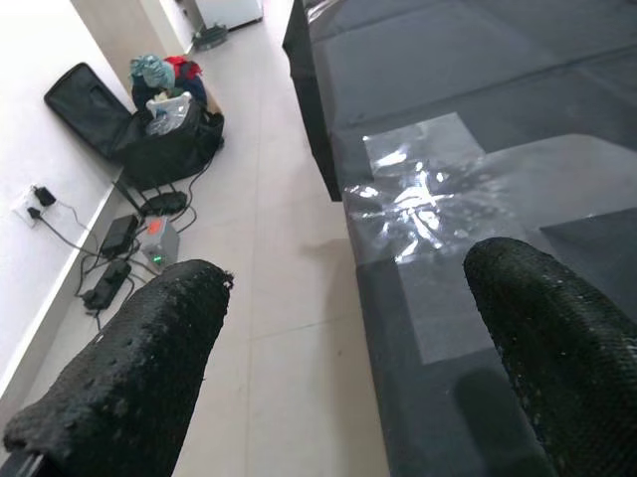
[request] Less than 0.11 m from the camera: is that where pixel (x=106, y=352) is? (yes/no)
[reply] Yes.
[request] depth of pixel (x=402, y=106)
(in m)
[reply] About 0.272 m.
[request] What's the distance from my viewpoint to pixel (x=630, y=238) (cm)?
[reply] About 14.5 cm.
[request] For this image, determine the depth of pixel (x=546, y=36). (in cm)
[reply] About 28.0 cm.
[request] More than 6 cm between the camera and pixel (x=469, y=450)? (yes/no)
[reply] Yes.
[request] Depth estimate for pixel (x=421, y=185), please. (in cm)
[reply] About 20.6 cm.
